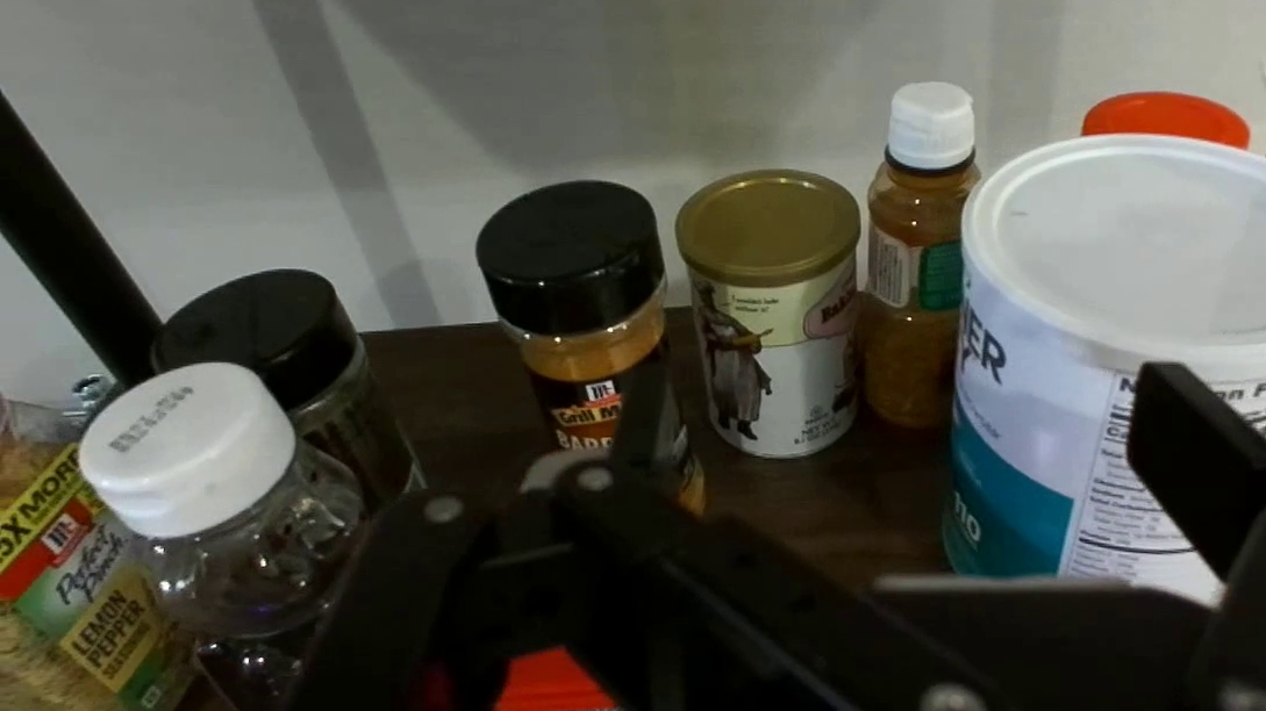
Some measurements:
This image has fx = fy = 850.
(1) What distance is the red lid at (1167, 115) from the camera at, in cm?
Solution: Depth: 29.4 centimetres.
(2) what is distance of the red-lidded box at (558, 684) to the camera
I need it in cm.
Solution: Estimated at 21.0 centimetres.
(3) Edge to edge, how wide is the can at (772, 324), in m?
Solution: That'd be about 0.063 metres.
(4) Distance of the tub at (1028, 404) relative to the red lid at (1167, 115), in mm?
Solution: roughly 133 millimetres
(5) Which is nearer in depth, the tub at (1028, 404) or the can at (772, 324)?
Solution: The tub is the nearer one.
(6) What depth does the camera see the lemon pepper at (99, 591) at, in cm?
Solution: Somewhere near 26.3 centimetres.
